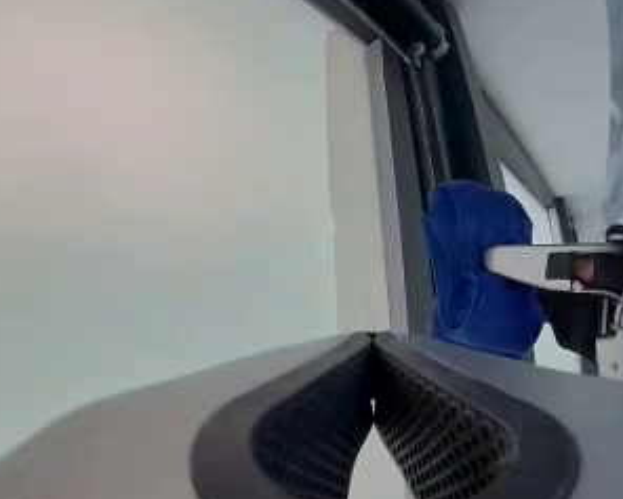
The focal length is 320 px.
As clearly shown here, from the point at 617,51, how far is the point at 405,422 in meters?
1.272

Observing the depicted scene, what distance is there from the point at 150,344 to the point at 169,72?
0.178 m

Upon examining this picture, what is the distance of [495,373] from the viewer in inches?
2.83

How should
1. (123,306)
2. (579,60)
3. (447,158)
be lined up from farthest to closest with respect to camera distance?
(579,60)
(447,158)
(123,306)

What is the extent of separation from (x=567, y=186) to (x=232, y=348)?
1833 mm

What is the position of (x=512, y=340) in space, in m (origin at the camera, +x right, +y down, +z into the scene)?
(0.150, 0.077, 0.217)

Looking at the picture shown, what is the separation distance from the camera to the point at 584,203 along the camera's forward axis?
1717 mm

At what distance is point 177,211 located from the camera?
20.1 cm

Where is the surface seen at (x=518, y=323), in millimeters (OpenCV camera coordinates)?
(155, 64, 216)

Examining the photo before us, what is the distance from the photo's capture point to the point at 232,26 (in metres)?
0.236

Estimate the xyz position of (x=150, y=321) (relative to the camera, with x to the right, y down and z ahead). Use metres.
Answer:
(-0.095, 0.044, 0.187)

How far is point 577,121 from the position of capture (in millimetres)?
695

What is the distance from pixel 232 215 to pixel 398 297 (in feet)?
0.620

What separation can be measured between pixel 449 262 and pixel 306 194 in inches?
5.25

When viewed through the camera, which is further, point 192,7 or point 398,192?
point 398,192

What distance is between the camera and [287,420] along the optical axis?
2.82 inches

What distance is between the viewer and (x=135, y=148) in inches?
7.23

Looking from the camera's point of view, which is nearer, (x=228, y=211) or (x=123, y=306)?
(x=123, y=306)

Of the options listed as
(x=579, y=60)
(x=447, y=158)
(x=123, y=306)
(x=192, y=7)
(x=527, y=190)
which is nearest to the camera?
(x=123, y=306)

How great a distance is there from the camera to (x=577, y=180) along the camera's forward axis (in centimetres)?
123.6

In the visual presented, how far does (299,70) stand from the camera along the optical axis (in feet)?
0.948

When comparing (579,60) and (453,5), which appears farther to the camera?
(579,60)

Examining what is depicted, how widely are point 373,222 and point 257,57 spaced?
20.1cm
